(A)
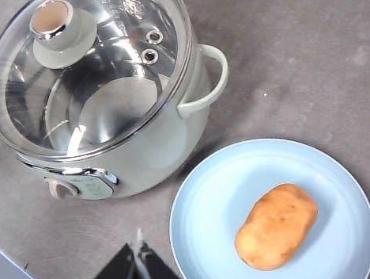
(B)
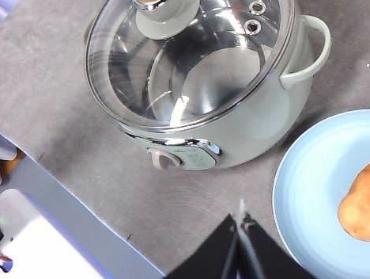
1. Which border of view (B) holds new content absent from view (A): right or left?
left
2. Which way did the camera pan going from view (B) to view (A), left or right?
right
